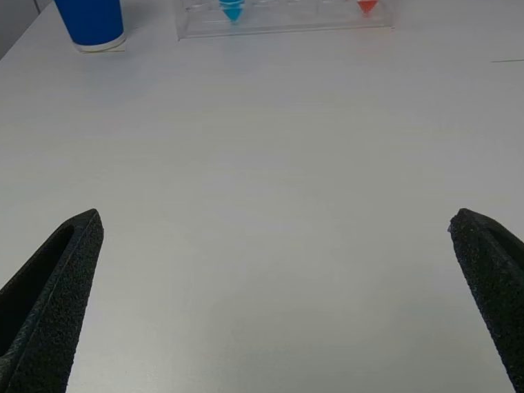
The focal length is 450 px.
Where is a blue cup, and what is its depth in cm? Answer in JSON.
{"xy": [82, 16], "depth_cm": 46.4}
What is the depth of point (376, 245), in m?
0.269
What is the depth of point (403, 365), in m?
0.215
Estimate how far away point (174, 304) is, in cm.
24.9
